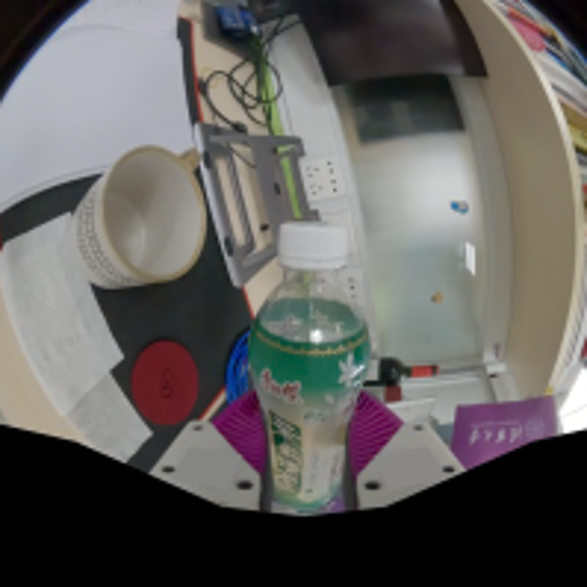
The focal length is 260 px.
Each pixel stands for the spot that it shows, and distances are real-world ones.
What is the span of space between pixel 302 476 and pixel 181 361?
173 millimetres

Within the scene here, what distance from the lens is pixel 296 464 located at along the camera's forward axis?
117 mm

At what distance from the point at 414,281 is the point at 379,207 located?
17.2 centimetres

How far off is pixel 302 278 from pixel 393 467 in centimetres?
7.9

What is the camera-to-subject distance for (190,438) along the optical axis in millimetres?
87

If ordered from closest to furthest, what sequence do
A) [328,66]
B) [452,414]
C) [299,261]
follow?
1. [299,261]
2. [328,66]
3. [452,414]

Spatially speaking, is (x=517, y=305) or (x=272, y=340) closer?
(x=272, y=340)

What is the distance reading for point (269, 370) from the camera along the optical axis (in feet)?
0.317

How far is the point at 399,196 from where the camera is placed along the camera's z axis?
1.478 feet

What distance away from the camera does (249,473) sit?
71mm

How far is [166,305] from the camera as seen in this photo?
0.234 meters

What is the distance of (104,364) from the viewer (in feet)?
0.526

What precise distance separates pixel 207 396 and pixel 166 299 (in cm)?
12.3

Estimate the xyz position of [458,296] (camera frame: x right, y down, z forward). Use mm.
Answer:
(356, 10, 477)

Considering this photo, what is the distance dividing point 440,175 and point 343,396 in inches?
19.04

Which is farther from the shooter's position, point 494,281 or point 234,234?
point 494,281

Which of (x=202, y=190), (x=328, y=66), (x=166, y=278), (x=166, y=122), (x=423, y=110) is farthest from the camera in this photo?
(x=423, y=110)

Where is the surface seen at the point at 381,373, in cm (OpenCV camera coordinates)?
(18.7, 17.2, 51.1)

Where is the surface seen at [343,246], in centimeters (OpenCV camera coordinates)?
(1.9, -1.8, 9.6)

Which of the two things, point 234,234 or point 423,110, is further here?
point 423,110

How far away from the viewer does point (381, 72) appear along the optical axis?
0.966ft

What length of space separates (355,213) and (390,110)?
9.12 inches

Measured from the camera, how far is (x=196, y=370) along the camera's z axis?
0.852 ft
